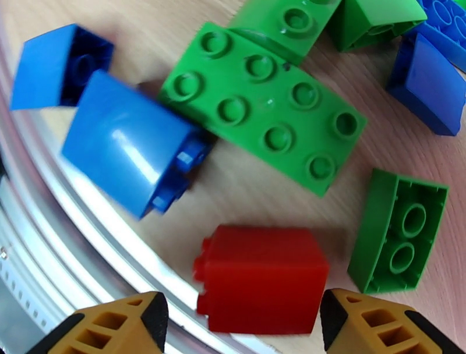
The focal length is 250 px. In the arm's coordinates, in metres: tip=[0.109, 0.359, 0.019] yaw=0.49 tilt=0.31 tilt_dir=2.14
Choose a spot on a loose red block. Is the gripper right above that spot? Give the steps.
Loose red block: at (262, 278)
Spot straight below the gripper: (246, 304)
Offset right in the image ≈ 0.005 m
Offset up in the image ≈ 0.024 m
Image right, in the arm's axes = (cos(yaw), sin(yaw)) = (cos(0.49), sin(0.49)) = (0.882, 0.471)
Image up, in the arm's axes = (-sin(yaw), cos(yaw)) = (-0.471, 0.882)
Move = offset right · image right + offset up · image up = 0.005 · (0.882, 0.471) + 0.024 · (-0.471, 0.882) = (-0.007, 0.024) m
Goal = tip + move = (0.109, 0.359) + (-0.007, 0.024) = (0.102, 0.383) m
Length of the move = √((-0.007)² + 0.024²) = 0.025 m
Lined up (within 0.02 m)? 0.025 ≥ 0.02, so no
